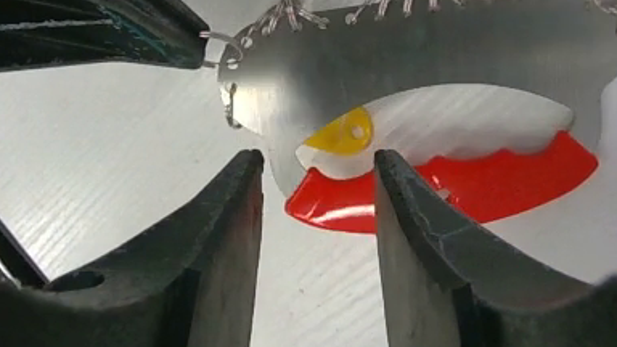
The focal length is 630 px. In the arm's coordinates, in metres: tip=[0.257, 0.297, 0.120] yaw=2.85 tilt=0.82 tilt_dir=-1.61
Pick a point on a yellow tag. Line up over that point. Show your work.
Yellow tag: pixel (346, 135)
Where the gripper would land: (390, 105)
Offset right in the image ≈ -0.016 m
Offset up in the image ≈ -0.011 m
Image right, in the arm's axes = (cos(yaw), sin(yaw)) = (cos(2.85), sin(2.85)) = (-0.958, 0.287)
Image up, in the arm's axes = (-sin(yaw), cos(yaw)) = (-0.287, -0.958)
Move = offset right × image right + offset up × image up = -0.016 × (-0.958, 0.287) + (-0.011) × (-0.287, -0.958) = (0.018, 0.006) m
Target = tip + move = (0.257, 0.297) + (0.018, 0.006) = (0.275, 0.303) m
Distance to move = √(0.018² + 0.006²) = 0.019 m
Already lined up (within 0.02 m)? 0.019 < 0.02, so yes
